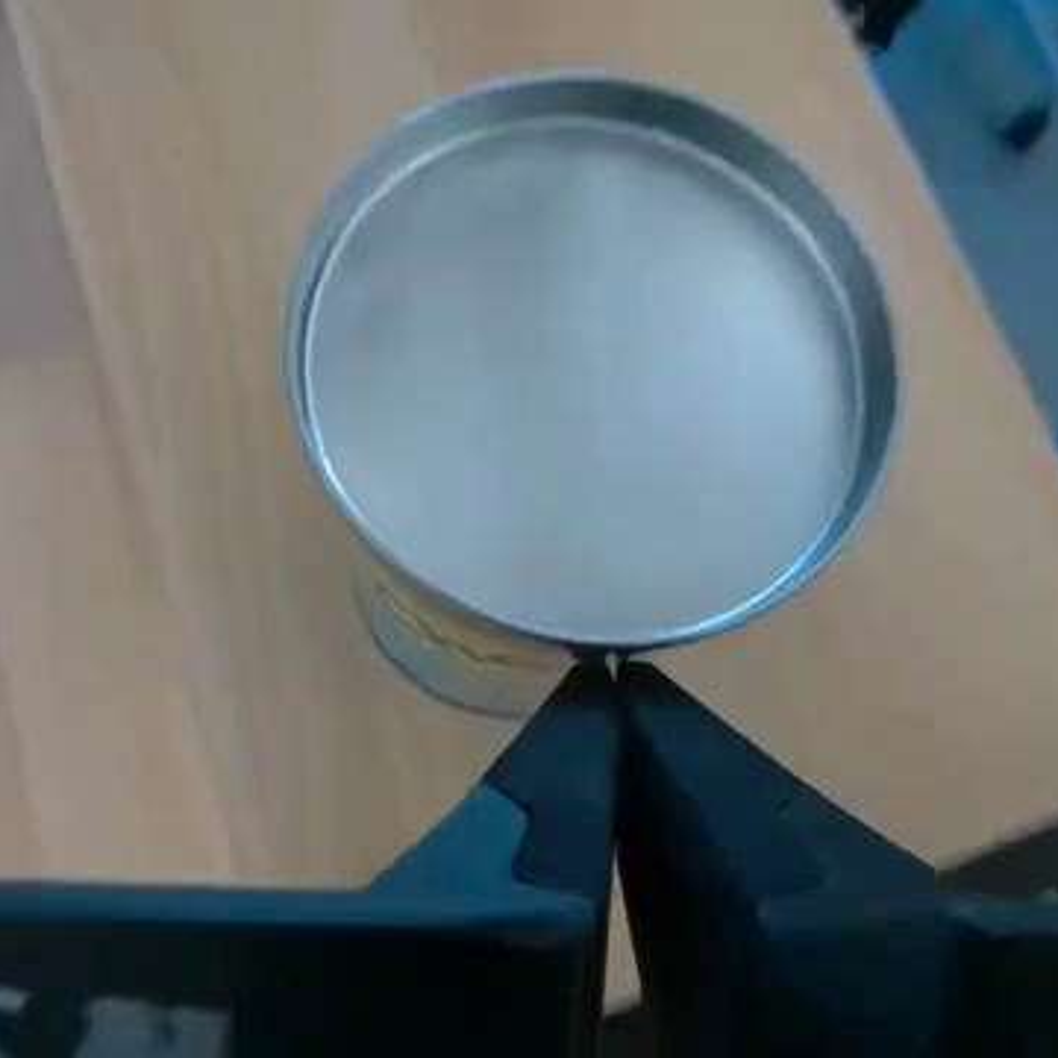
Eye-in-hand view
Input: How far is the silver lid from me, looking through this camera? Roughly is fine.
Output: 12 cm
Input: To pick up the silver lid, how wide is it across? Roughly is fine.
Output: 7 cm
